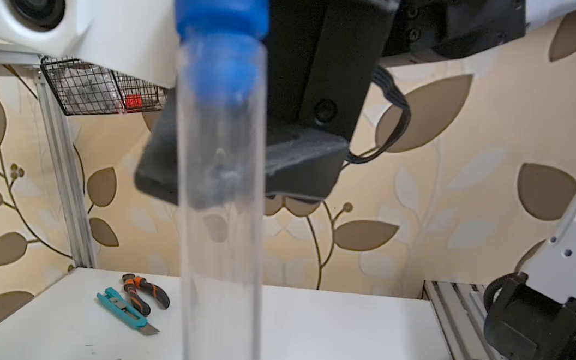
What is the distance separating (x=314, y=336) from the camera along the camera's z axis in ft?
1.727

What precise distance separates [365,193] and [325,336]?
25.5 centimetres

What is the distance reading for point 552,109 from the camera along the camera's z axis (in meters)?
0.625

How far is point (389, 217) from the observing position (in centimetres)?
68.5

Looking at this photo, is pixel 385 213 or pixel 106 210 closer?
pixel 385 213

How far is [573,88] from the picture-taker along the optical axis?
616 mm

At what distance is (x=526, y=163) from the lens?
0.642m

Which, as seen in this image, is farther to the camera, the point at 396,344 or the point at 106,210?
the point at 106,210

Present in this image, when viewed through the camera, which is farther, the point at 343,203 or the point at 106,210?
the point at 106,210

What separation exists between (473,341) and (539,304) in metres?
0.207

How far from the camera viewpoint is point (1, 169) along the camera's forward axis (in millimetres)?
591

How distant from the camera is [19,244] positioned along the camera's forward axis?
61.5 centimetres

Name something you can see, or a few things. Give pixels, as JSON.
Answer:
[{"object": "clear test tube", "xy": [220, 249]}, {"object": "blue stopper", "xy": [220, 12]}]

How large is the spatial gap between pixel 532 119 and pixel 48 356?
785mm

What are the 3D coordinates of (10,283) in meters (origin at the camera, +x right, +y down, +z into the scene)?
(-0.518, 0.177, 0.586)

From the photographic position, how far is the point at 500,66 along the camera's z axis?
62.0 centimetres

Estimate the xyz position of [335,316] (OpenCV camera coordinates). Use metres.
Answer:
(0.072, 0.203, 0.578)

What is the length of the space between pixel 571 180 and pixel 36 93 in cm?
93.8
